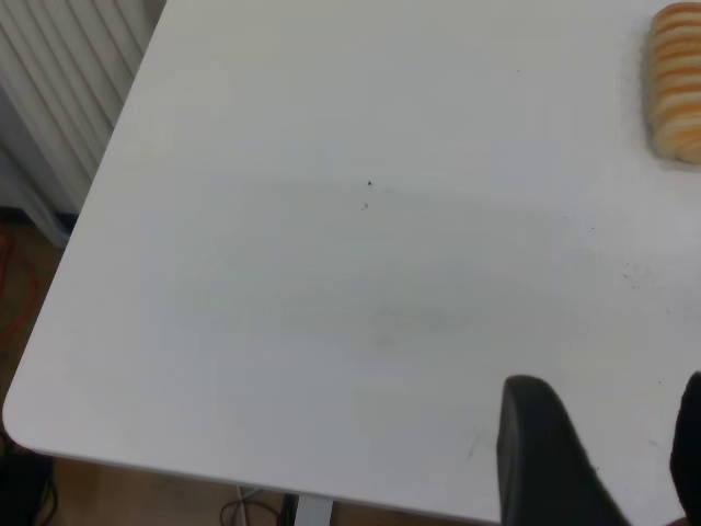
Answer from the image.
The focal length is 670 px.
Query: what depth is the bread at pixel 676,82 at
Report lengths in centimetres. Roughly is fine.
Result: 50 centimetres, roughly.
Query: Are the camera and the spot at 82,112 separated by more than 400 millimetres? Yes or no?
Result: yes
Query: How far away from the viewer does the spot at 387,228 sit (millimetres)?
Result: It's 492 millimetres away.
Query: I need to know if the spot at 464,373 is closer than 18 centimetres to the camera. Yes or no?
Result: no
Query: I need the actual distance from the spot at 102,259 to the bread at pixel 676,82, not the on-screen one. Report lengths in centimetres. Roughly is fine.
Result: Looks like 44 centimetres.
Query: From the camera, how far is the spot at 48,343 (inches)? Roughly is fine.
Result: It's roughly 18 inches from the lens.
